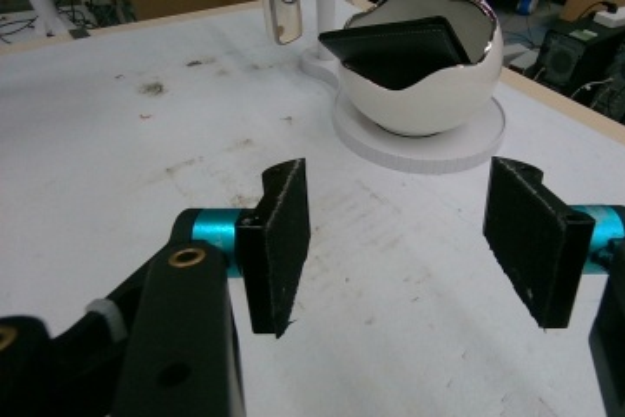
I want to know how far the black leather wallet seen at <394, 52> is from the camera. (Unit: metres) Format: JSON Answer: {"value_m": 0.267}
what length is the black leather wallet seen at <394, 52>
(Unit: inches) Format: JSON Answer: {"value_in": 3.6}
